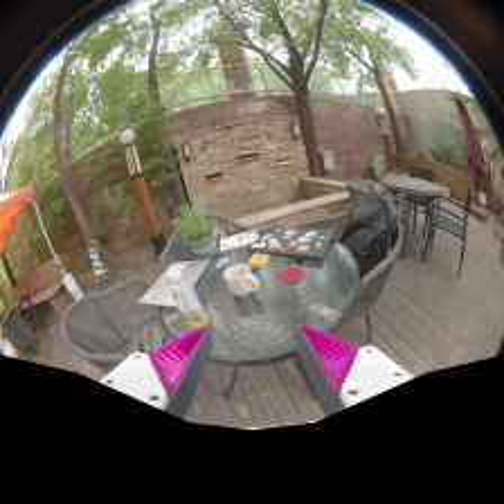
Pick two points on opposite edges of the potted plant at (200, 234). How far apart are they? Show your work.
Physical span ~ 30.2 cm
Edges: (179, 207), (215, 253)
Apparent span = sqrt((215 - 179)**2 + (253 - 207)**2) = 58 px
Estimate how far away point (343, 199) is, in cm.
230.6
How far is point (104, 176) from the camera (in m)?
2.34
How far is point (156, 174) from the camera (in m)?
2.66
